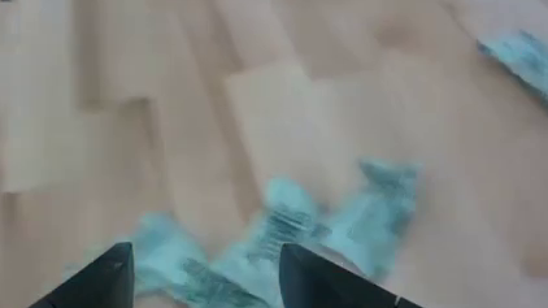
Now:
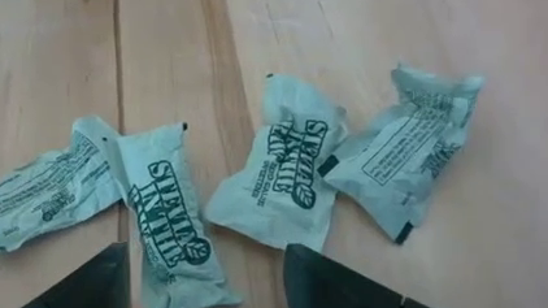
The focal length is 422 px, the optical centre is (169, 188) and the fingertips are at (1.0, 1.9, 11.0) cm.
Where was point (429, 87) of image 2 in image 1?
[387, 172]
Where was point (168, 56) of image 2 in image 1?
[195, 157]
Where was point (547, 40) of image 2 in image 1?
[472, 126]
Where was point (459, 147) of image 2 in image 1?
[412, 213]
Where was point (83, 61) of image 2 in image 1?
[132, 166]
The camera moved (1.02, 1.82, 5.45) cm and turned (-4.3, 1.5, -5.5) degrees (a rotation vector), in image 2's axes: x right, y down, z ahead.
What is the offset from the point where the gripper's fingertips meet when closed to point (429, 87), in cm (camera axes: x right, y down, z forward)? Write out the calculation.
Match in image 1: (387, 172)
Lens distortion: small
With the camera's turn undone = (387, 172) rotated by (4.3, -1.5, 5.5) degrees = (376, 161)
Disparity in y = 161 − 87 = 74 px
Pixels from centre = 161 − 188 = -27 px
Depth = (focal length × move down − pixels from centre × move ahead) ÷ disparity = (422 × 1.82 − (-27) × 5.45) ÷ 74 = (768.04 − (-147.15)) ÷ 74 = 915.19 ÷ 74 = 12.4 cm
Right of the camera = (x − centre x) × depth ÷ focal length = (429 − 169) × 12.4 ÷ 422 = 7.6 cm
Down from the camera = (y − centre y) × depth ÷ focal length = (87 − 188) × 12.4 ÷ 422 = -3.0 cm
From the fingertips = (right, down, depth) − fingertips = (7.6, -3.0, 12.4) − (1.0, 1.9, 11.0) = (6.6, -4.9, 1.4) cm
Would closing now pinch that exact spot? no
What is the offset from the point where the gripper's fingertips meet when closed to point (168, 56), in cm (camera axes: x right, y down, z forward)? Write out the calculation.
Match in image 1: (195, 157)
Lens distortion: small
With the camera's turn undone = (195, 157) rotated by (4.3, -1.5, 5.5) degrees = (188, 127)
Disparity in y = 127 − 56 = 71 px
Pixels from centre = 127 − 188 = -61 px
Depth = (focal length × move down − pixels from centre × move ahead) ÷ disparity = (422 × 1.82 − (-61) × 5.45) ÷ 71 = (768.04 − (-332.45)) ÷ 71 = 1100.49 ÷ 71 = 15.5 cm
Right of the camera = (x − centre x) × depth ÷ focal length = (168 − 169) × 15.5 ÷ 422 = 0.0 cm
Down from the camera = (y − centre y) × depth ÷ focal length = (56 − 188) × 15.5 ÷ 422 = -4.8 cm
From the fingertips = (right, down, depth) − fingertips = (0.0, -4.8, 15.5) − (1.0, 1.9, 11.0) = (-1.0, -6.7, 4.5) cm
Would closing now pinch that exact spot? no
